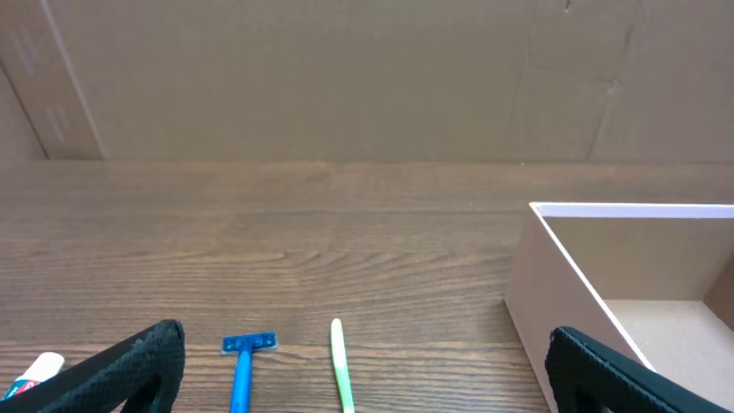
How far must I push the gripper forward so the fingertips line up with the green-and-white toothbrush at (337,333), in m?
Estimated 0.155 m.
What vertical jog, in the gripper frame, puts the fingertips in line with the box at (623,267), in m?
Go 0.118 m down.
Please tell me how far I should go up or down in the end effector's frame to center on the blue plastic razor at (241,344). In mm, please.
It's 148 mm down in the gripper's frame.
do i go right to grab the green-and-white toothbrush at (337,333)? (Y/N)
N
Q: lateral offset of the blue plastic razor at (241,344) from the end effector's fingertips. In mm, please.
97 mm left, roughly.
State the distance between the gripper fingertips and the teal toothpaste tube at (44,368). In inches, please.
11.2 in from the fingertips.
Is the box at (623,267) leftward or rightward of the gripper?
From what I can see, right.
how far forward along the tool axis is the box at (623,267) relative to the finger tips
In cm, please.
19.8 cm forward.
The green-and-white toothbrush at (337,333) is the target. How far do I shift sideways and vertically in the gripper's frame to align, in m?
It's 0.024 m left and 0.151 m down.
